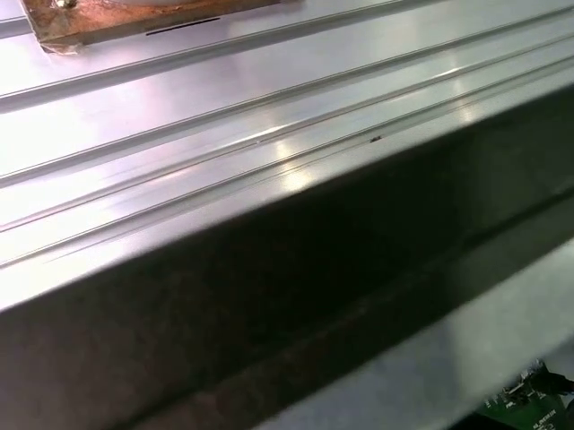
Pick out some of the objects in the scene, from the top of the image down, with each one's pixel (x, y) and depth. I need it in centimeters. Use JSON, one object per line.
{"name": "copper plate", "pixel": [91, 21], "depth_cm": 18.4}
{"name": "green circuit board", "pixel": [519, 407], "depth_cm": 19.3}

